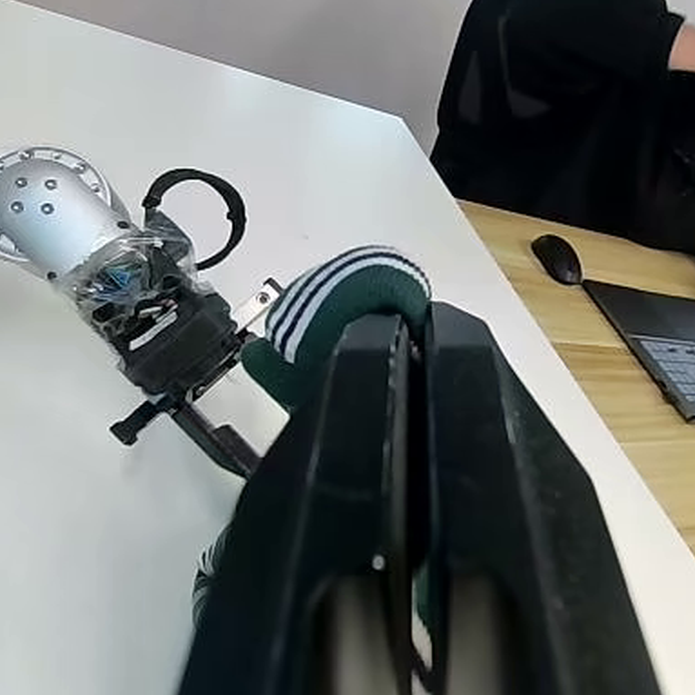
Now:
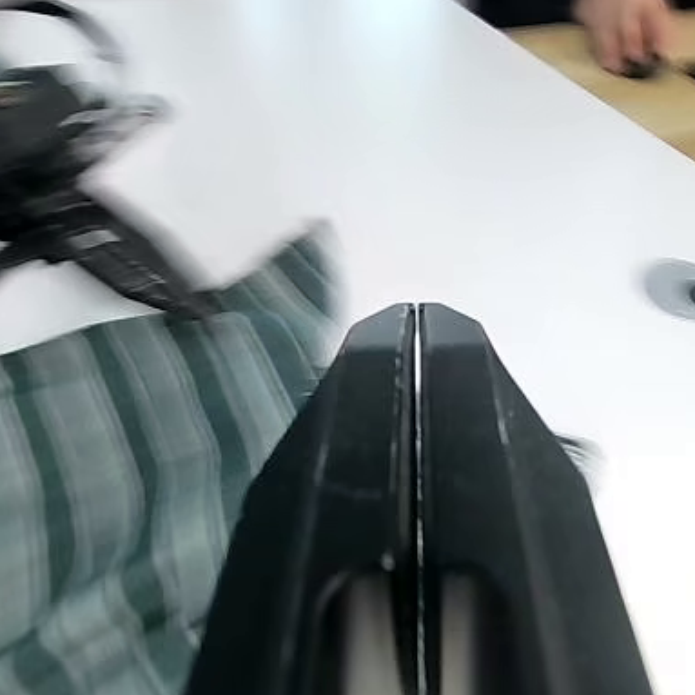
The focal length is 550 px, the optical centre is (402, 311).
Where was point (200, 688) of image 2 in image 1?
on the gripper
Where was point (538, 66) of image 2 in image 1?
[474, 239]
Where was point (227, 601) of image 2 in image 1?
on the gripper
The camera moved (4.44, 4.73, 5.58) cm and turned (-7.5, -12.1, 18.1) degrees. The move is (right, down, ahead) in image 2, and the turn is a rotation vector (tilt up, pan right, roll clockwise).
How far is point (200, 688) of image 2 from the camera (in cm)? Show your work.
Same point in image 1: it moves with the camera, so can't triangulate
Estimated depth ≈ 4.9 cm
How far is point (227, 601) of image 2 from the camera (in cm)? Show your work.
Same point in image 1: it moves with the camera, so can't triangulate
Estimated depth ≈ 5.6 cm
